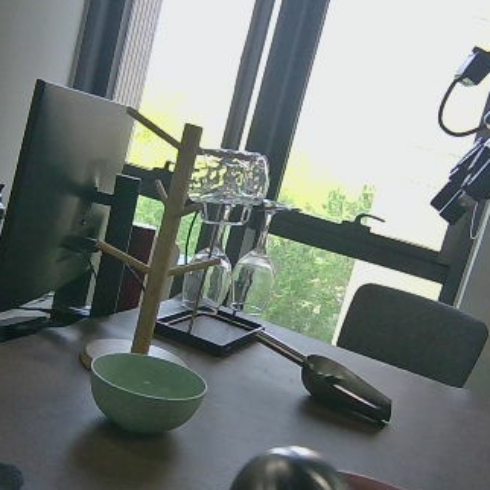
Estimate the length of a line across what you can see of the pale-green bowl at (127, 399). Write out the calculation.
Real span ≈ 12.8 cm
Opposite edges: (93, 393), (204, 393)
Apparent span = 204 - 93 = 111 px
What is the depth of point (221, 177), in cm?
93.7
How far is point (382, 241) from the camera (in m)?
2.766
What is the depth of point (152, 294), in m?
0.950
